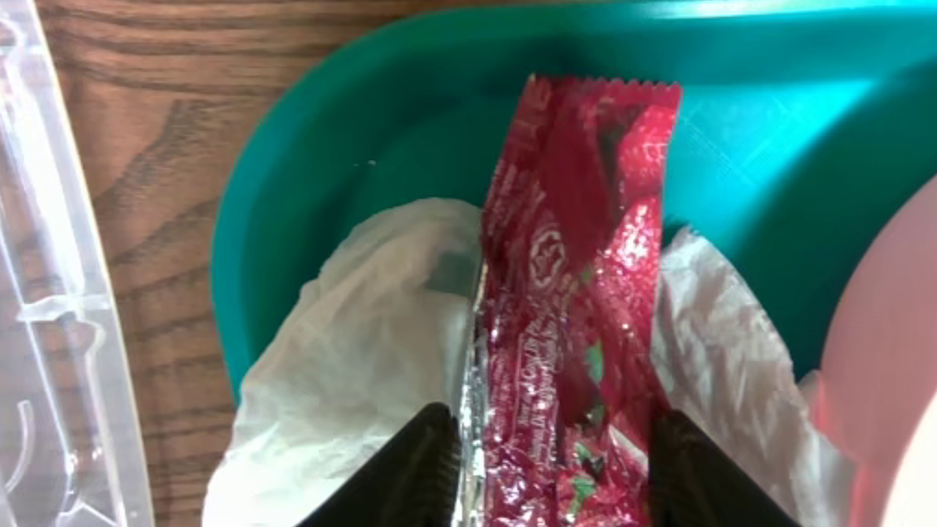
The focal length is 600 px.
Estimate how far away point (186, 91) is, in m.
0.105
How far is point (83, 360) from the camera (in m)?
0.117
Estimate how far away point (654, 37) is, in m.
0.085
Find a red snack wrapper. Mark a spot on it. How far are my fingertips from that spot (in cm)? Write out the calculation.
Where the fingertips would meet: pixel (550, 435), depth ≈ 9.5 cm
Red snack wrapper: pixel (573, 209), depth ≈ 8.2 cm
Forward = object depth - fingertip depth = 8.2 - 9.5 = -1.3 cm
Right of the fingertips ≈ 0.3 cm
Down from the fingertips ≈ -3.6 cm
Distance = √(forward² + right² + down²) = √((-1.3)² + 0.3² + (-3.6)²) = 3.8 cm
